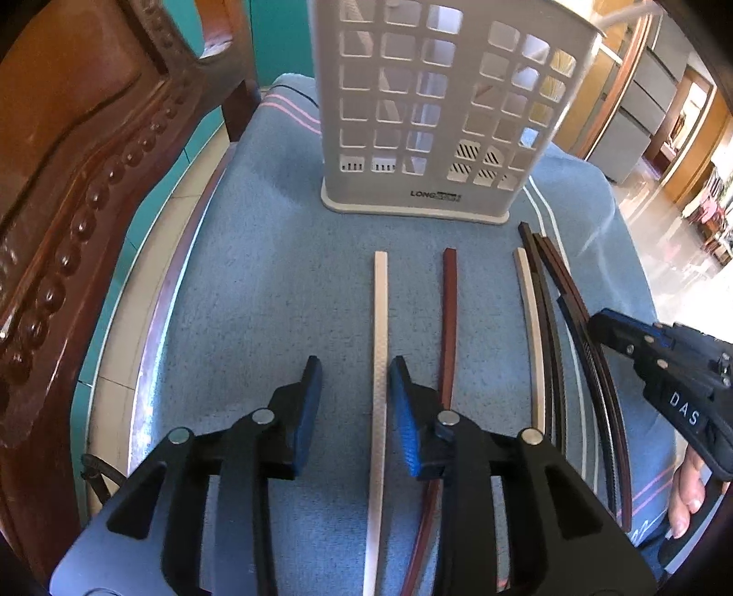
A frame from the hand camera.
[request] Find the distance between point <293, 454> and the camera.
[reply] 6.9 cm
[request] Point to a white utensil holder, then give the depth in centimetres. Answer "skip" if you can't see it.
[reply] <440, 110>, 10.4 cm
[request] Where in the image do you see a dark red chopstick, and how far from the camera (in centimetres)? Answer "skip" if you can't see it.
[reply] <450, 321>, 13.2 cm
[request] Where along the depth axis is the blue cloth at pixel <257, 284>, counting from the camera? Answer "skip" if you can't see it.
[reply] 13.4 cm
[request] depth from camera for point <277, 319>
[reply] 12.7 cm
